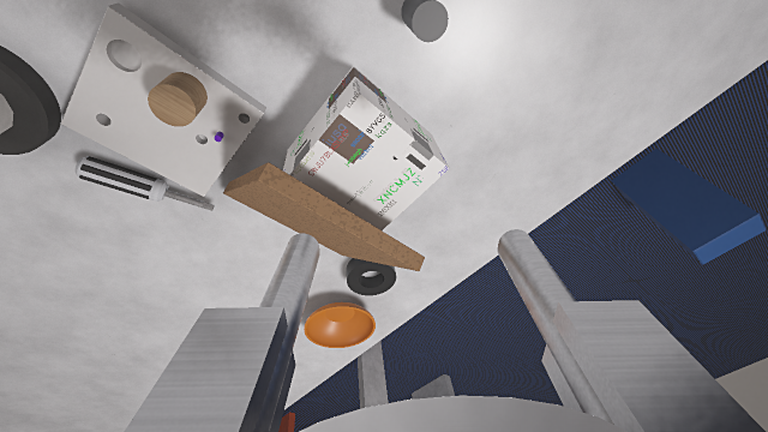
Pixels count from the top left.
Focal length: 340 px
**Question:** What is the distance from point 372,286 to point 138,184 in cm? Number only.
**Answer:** 27.6

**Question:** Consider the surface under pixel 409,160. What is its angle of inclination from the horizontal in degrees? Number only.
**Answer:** 0

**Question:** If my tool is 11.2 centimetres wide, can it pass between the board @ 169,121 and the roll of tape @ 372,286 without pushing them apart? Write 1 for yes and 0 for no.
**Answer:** 1

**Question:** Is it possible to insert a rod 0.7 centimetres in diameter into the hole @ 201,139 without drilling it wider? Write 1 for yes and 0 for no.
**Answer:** 1

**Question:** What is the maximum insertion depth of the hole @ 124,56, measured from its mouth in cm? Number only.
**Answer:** 0.6

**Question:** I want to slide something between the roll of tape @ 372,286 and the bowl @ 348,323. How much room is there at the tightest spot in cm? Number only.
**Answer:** 1.9

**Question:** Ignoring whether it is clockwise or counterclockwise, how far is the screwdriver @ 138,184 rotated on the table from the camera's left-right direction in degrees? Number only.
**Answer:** 30

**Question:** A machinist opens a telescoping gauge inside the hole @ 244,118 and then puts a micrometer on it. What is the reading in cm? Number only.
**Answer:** 0.9

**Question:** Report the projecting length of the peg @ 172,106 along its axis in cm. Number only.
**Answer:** 3.0

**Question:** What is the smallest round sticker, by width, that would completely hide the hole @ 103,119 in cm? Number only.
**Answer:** 1.1

